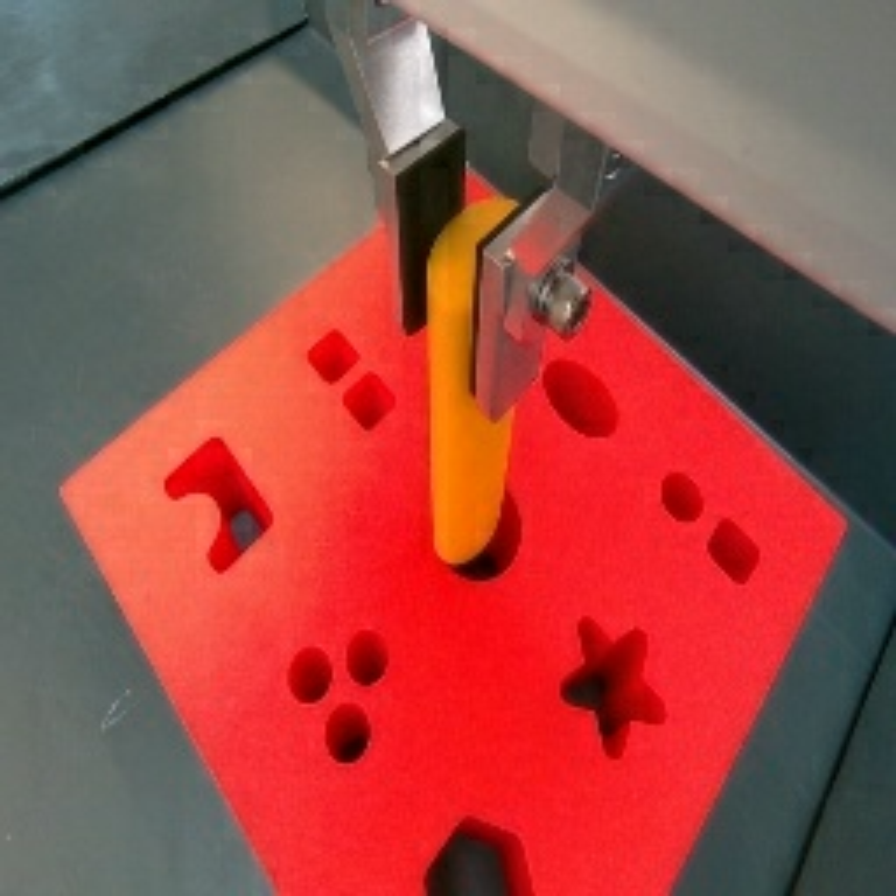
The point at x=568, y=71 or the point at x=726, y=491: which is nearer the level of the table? The point at x=726, y=491
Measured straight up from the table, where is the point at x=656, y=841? Around 5.0 cm
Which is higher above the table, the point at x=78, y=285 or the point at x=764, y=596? The point at x=764, y=596
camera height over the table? Around 24.4 cm
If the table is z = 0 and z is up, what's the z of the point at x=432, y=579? Around 4.9 cm
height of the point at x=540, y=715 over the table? Around 5.0 cm
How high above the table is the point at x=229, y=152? Around 0.0 cm
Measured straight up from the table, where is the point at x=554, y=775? Around 5.0 cm
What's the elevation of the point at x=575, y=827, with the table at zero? Around 5.0 cm
